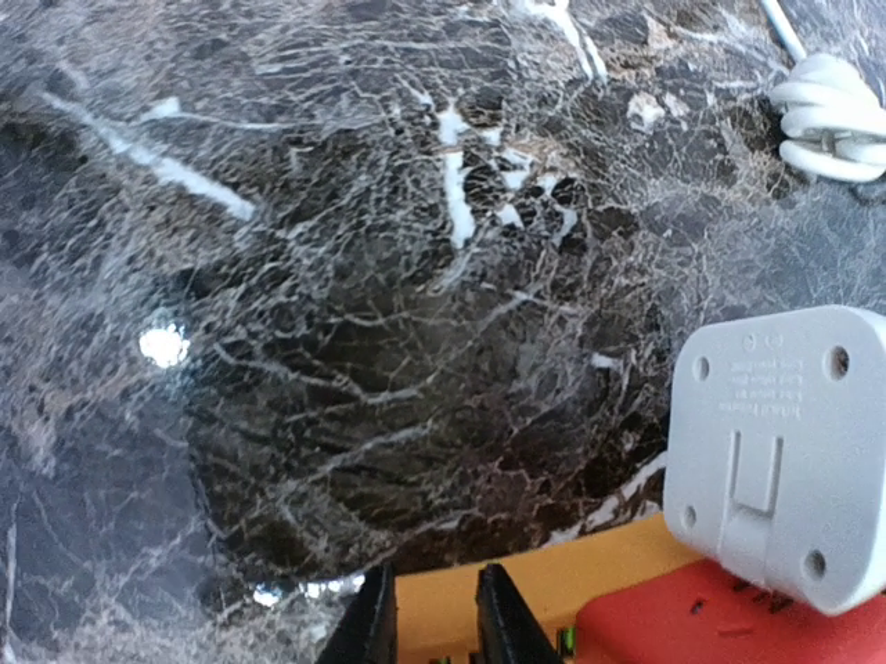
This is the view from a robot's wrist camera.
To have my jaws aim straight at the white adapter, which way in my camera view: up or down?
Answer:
Up, in the camera frame.
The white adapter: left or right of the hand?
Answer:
I'm going with right.
